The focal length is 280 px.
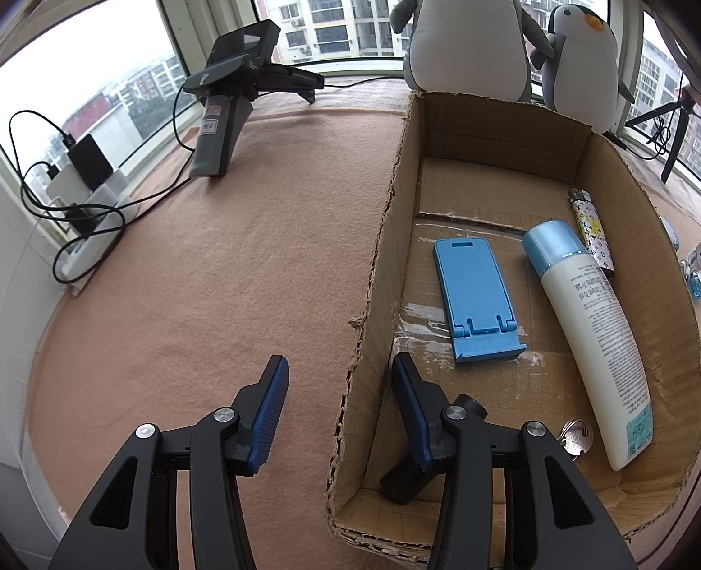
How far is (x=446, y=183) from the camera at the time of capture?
192 millimetres

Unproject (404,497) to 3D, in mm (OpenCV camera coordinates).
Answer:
(23, 86, 87)

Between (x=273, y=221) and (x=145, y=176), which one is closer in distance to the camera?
(x=273, y=221)

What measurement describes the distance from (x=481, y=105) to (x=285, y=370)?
0.23 meters

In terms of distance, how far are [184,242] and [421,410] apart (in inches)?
8.68

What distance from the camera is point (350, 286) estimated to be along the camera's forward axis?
0.16m

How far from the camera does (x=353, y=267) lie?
16.7 centimetres

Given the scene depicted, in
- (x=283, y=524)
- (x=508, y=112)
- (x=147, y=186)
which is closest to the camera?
(x=283, y=524)

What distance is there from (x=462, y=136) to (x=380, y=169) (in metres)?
0.08

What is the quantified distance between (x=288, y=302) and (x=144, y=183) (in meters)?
0.32

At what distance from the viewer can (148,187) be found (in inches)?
10.98

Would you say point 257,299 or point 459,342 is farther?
point 257,299

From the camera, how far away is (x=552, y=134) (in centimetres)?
16.0

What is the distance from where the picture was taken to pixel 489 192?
184mm

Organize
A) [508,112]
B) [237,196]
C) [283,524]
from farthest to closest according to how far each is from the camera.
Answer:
[237,196], [508,112], [283,524]

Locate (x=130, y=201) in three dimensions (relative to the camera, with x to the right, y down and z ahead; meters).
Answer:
(-0.259, -0.100, 0.241)

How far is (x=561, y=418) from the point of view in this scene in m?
0.10

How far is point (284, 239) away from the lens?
0.615 feet

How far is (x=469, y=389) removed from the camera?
116mm

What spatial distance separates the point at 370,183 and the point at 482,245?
0.333ft

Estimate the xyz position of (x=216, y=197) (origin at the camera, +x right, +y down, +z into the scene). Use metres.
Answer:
(-0.126, -0.083, 0.231)

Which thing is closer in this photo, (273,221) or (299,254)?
(299,254)

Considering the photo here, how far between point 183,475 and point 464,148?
1.002ft
